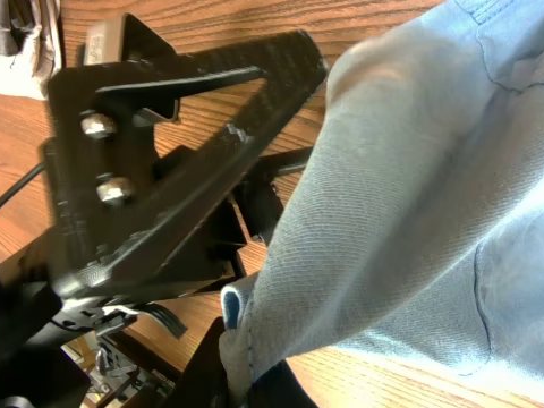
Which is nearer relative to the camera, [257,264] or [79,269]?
[79,269]

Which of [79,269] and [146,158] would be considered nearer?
[79,269]

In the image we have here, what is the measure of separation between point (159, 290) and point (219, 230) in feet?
0.212

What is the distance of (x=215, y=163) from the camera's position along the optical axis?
0.318 ft

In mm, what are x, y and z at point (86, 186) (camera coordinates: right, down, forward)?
(-52, -5, 99)

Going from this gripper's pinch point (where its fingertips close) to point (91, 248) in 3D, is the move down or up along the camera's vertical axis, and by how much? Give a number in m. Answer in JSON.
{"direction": "up", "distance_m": 0.023}

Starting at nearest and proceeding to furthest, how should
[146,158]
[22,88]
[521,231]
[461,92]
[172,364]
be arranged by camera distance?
[146,158] < [461,92] < [521,231] < [22,88] < [172,364]

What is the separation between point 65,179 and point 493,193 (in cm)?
16.7

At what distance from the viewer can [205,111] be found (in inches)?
12.08

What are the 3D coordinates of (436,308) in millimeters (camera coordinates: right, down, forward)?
(92, 59, 216)

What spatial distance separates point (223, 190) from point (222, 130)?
0.016 m

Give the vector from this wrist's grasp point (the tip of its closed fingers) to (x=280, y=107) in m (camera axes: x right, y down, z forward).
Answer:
(0.011, -0.060, 0.005)

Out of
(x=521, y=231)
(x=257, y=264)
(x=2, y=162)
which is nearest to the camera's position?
(x=521, y=231)

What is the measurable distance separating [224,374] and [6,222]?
0.725m

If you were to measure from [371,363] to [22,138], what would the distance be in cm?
51.5

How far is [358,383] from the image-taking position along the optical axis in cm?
32.7

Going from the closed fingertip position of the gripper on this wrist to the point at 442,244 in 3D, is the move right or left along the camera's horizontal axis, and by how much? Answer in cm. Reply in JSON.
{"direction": "right", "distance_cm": 7.9}

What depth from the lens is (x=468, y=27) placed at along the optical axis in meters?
0.195

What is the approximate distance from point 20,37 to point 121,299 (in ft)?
1.126

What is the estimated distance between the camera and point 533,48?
0.191m

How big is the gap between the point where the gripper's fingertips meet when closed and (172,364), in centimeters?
44.5

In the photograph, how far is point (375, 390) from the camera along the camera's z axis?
321 mm

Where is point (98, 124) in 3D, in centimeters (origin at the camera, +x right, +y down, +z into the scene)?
(-5.1, -2.3, 10.3)

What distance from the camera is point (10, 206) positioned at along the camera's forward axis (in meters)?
0.584

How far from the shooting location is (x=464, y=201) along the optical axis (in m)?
0.166

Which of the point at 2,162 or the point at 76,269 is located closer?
the point at 76,269

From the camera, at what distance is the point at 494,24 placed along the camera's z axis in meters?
0.191
